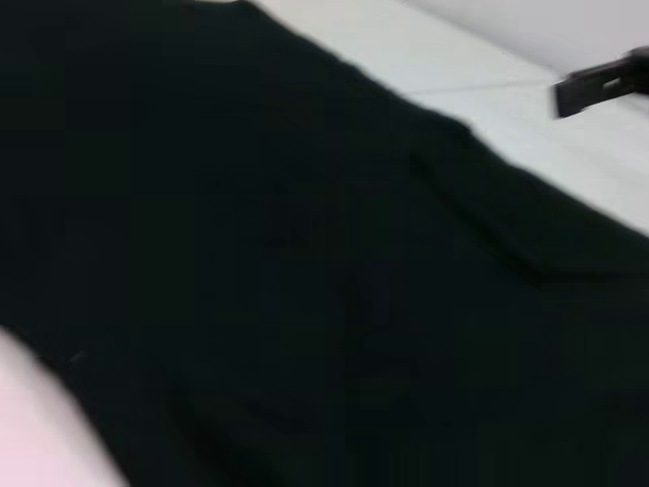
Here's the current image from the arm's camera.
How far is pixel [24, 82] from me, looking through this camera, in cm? 46.7 cm
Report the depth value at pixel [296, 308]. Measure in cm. 33.3 cm
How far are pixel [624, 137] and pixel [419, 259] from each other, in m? 0.532 m
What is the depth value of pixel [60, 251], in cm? 32.2 cm
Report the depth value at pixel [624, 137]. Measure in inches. 31.6 in
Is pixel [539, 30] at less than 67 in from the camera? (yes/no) Yes
